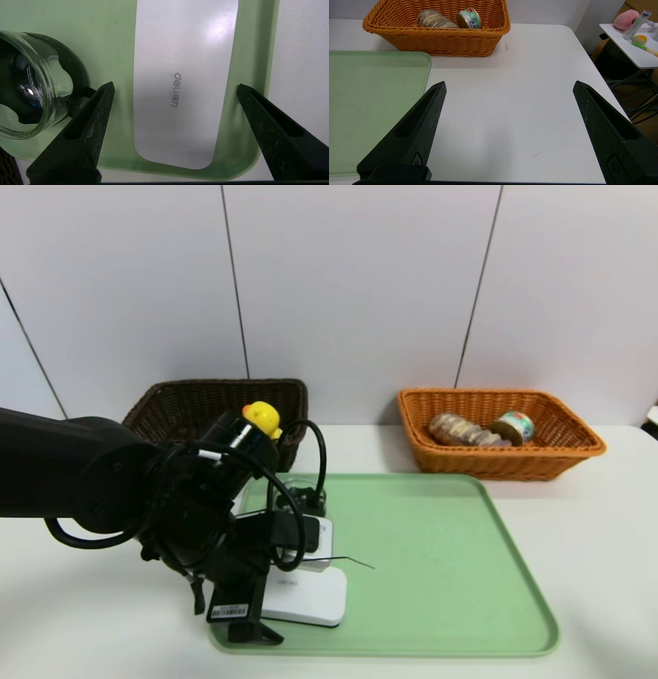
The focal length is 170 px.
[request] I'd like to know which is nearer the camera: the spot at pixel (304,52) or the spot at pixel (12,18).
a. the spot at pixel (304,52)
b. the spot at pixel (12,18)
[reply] a
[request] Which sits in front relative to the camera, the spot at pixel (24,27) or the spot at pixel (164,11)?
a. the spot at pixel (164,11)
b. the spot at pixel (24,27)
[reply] a
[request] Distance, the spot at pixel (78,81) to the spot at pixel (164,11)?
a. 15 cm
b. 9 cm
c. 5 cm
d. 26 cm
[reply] b
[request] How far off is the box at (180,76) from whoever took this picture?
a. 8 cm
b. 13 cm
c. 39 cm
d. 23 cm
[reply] b
